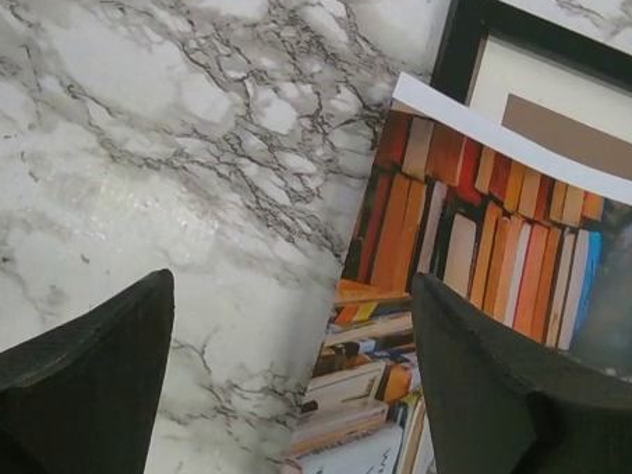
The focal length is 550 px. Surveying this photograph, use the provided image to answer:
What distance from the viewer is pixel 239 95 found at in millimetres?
329

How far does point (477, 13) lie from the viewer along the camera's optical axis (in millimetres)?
347

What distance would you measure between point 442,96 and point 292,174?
0.104m

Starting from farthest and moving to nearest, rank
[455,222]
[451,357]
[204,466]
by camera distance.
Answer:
1. [455,222]
2. [204,466]
3. [451,357]

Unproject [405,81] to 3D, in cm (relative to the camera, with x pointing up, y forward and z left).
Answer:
(9.3, 32.1, -5.3)

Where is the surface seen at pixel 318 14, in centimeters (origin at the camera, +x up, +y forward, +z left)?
(14.2, 34.2, -0.2)

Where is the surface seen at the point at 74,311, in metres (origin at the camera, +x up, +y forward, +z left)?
(-0.041, 0.305, 0.134)

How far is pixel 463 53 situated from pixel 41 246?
27.9cm

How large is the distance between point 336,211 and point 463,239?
0.081 meters

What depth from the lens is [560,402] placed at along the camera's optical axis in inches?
2.50

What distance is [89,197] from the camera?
1.013 ft

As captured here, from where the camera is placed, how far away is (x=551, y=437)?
6.3cm

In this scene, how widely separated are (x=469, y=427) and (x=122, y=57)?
295 millimetres

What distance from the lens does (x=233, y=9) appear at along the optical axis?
1.084 feet

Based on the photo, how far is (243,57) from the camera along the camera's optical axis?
0.331 m

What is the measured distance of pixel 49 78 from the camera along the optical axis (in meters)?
0.306

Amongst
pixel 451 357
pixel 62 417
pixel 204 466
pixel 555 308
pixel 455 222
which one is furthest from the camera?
pixel 555 308

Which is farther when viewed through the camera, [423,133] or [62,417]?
[423,133]

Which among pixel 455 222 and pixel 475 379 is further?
pixel 455 222

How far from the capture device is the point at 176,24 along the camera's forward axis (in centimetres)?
32.3

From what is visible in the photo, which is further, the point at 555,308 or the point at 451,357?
the point at 555,308

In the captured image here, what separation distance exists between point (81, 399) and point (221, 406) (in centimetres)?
24.0

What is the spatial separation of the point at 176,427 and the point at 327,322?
0.106m
